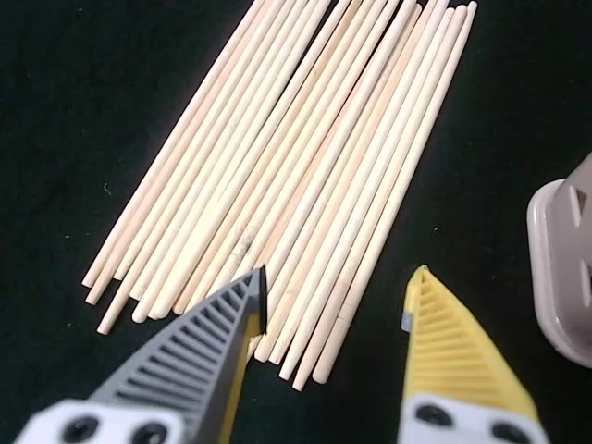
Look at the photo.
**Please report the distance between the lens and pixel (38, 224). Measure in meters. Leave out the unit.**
0.187

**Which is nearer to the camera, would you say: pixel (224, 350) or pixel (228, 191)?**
pixel (224, 350)

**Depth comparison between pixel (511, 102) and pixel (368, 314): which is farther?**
pixel (511, 102)

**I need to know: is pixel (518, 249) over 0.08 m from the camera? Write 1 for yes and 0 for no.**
1

